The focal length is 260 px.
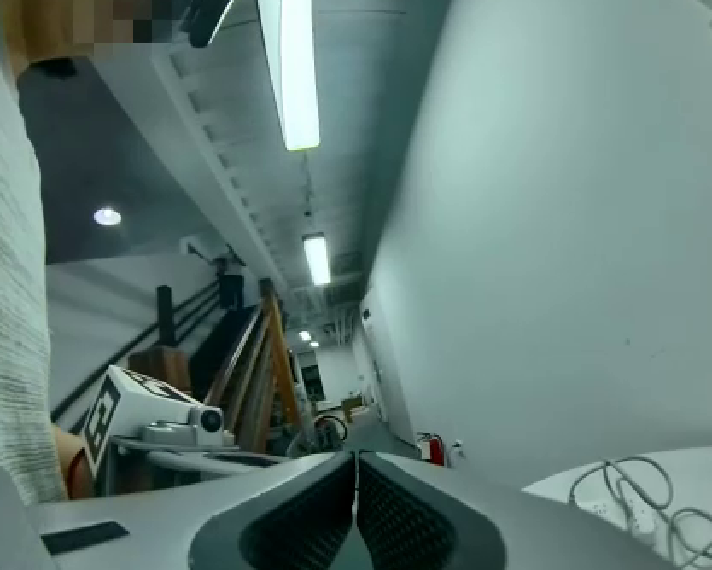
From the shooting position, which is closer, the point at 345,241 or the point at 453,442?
the point at 453,442

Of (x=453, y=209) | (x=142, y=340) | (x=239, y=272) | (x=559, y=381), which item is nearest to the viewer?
(x=559, y=381)

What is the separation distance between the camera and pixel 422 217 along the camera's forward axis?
1424 mm

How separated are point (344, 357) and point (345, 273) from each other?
77.57 inches

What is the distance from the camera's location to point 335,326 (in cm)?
439.9

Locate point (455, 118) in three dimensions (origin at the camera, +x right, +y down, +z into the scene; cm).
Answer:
(38.9, -67.7, 92.5)

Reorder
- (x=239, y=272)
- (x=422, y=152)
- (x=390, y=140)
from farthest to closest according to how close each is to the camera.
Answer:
1. (x=239, y=272)
2. (x=390, y=140)
3. (x=422, y=152)

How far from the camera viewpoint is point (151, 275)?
2634 mm

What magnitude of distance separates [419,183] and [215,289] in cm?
383.2

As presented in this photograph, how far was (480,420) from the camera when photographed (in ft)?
3.581

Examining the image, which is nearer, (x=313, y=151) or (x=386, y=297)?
(x=313, y=151)

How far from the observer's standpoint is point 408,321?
1.973 meters

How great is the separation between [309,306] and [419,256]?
2.811 m

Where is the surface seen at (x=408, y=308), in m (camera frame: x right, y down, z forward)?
(0.405, 0.173, 1.931)

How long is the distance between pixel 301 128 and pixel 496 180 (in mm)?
899

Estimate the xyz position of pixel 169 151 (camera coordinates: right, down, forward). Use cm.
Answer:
(-96.6, -73.2, 113.1)

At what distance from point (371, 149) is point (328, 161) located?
0.328 meters

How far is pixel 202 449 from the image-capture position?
14.2cm

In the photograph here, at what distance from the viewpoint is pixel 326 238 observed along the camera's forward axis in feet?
9.305

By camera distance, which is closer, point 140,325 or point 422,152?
point 422,152

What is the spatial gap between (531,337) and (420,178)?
3.235 ft

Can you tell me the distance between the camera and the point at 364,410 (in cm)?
437.5

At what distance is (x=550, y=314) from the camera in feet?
2.146
